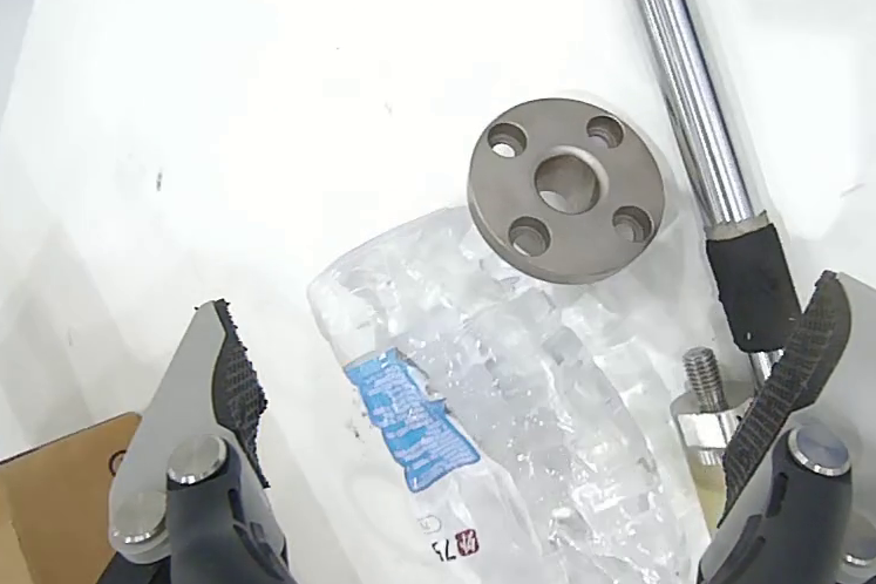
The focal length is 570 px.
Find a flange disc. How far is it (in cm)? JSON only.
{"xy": [565, 198], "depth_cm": 15.8}
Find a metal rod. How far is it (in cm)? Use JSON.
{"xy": [684, 75], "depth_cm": 14.6}
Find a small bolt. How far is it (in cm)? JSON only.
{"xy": [707, 403], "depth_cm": 16.0}
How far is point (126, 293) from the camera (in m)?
0.341
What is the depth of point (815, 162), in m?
0.145
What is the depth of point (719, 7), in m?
0.148
